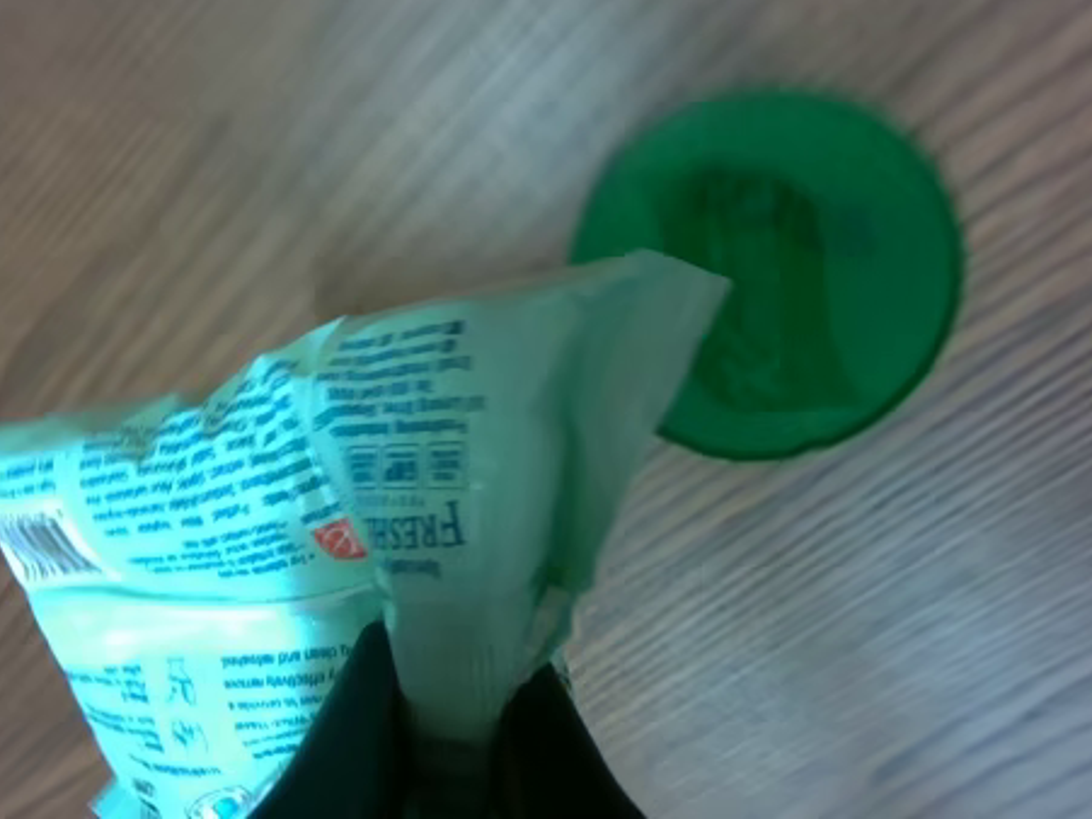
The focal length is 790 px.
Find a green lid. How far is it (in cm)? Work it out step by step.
Location: (773, 187)
Edge pixels: (699, 106), (863, 428)
Span in pixels = √((863 − 699)² + (428 − 106)²) = 361 px
True span ≈ 9.9 cm
Depth = focal length × true span ÷ span in pixels = 790 × 9.9 ÷ 361 = 21.7 cm
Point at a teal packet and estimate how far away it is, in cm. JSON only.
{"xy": [424, 500], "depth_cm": 7.8}
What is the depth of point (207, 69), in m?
0.228
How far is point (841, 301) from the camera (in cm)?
20.8
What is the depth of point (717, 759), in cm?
25.6
